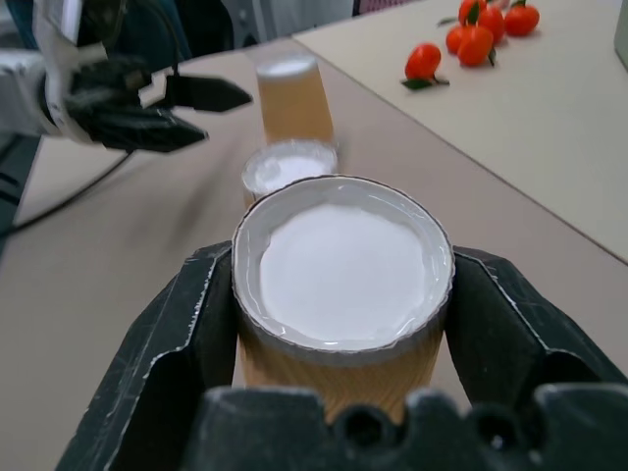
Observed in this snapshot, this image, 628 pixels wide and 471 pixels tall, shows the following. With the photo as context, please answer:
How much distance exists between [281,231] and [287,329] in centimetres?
2.9

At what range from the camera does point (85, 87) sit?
258mm

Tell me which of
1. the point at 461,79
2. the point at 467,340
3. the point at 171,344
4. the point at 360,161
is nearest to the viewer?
the point at 171,344

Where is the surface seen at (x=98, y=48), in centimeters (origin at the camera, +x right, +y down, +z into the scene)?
(-14.4, -12.5, 26.4)

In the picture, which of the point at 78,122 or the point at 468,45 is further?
the point at 468,45

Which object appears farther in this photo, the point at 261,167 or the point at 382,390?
the point at 261,167

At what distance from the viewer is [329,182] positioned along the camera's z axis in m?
0.110

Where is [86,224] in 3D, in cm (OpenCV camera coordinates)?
(-19.3, -0.7, 33.6)

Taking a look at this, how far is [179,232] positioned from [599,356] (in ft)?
0.952

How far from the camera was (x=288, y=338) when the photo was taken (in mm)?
78

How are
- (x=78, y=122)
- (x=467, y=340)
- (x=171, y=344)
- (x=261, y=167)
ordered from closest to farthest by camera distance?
(x=171, y=344) < (x=467, y=340) < (x=261, y=167) < (x=78, y=122)

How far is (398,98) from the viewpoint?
0.433m

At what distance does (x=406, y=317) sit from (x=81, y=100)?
0.853 ft

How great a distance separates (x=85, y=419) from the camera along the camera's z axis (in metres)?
0.056

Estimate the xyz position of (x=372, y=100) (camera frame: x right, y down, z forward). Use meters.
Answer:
(0.071, -0.149, 0.441)

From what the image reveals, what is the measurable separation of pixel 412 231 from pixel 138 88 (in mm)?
260

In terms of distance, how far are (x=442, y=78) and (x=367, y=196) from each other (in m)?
0.412

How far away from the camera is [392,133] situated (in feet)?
1.243

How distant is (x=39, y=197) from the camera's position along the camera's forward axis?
380 mm

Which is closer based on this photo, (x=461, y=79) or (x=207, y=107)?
(x=207, y=107)

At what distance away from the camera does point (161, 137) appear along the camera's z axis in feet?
0.770

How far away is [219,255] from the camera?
8.9 cm

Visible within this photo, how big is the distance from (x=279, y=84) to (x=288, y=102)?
0.051ft
